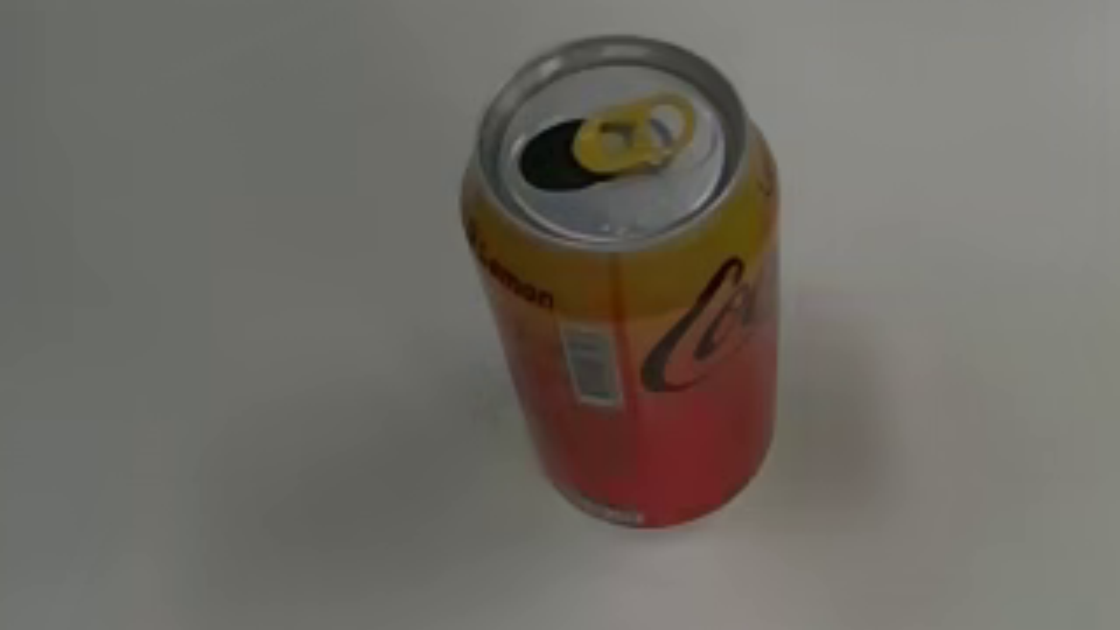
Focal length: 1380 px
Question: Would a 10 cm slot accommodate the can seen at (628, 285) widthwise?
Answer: Yes.

